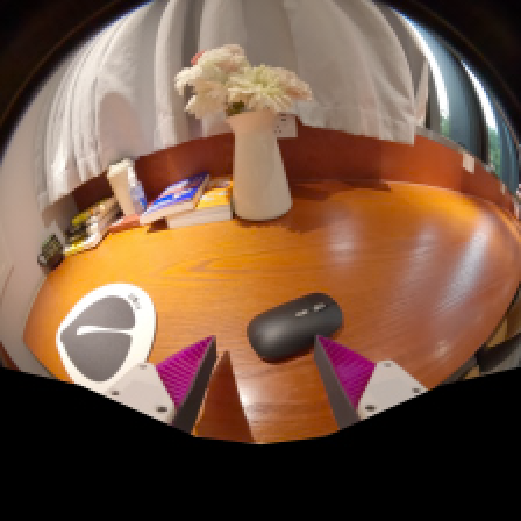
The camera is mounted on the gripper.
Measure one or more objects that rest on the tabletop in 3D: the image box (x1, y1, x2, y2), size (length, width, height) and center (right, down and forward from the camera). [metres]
black computer mouse: [247, 293, 342, 361], [0.097, 0.049, 0.031], [0.036, 0.071, 0.202] m

